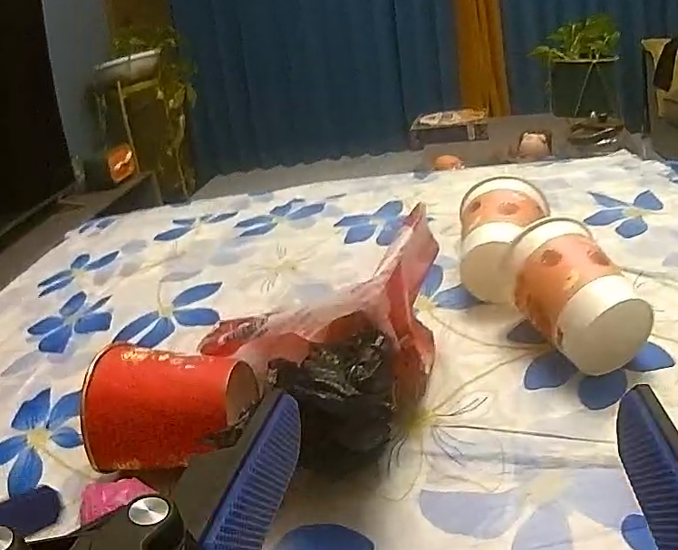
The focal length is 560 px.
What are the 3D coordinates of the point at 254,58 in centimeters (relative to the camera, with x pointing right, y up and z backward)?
(-56.6, 132.2, -328.0)

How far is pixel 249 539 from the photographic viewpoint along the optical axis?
92 mm

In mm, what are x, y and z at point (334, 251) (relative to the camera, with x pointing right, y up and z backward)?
(-5, 22, -519)

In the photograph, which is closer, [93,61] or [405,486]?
[405,486]

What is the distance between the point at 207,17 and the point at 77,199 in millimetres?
1750

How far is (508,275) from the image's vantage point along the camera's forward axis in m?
0.329

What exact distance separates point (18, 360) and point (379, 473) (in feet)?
1.161

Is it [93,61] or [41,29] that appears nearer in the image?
[41,29]

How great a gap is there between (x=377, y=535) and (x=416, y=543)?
0.059 feet

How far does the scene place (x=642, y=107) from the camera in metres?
2.890

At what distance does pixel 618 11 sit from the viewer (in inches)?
108.83

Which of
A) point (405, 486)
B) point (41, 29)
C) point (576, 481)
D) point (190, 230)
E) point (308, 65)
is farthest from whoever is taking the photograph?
point (308, 65)

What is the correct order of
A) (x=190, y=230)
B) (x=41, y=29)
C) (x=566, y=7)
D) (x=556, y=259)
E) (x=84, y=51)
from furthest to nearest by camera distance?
(x=566, y=7), (x=84, y=51), (x=41, y=29), (x=190, y=230), (x=556, y=259)

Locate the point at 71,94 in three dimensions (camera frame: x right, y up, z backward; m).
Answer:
(-1.230, 0.771, -2.213)

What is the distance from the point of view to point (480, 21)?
2.969 m

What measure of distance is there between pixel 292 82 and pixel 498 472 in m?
3.340

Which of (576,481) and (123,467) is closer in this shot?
(576,481)

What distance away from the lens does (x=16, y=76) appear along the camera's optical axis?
171.0 cm

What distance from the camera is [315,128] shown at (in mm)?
3408

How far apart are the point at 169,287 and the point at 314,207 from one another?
0.670ft

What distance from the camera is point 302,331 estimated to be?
0.884 feet

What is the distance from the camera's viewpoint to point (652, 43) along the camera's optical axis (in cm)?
238.0

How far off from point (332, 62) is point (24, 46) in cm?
193.5
